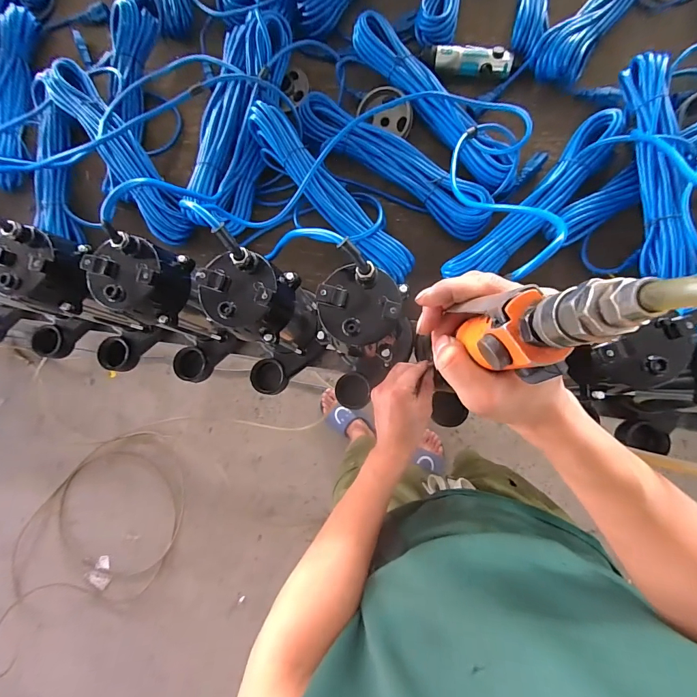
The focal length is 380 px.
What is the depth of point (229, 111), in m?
0.584
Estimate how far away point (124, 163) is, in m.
0.611
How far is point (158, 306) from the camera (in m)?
0.467
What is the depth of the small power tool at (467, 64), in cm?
62.0
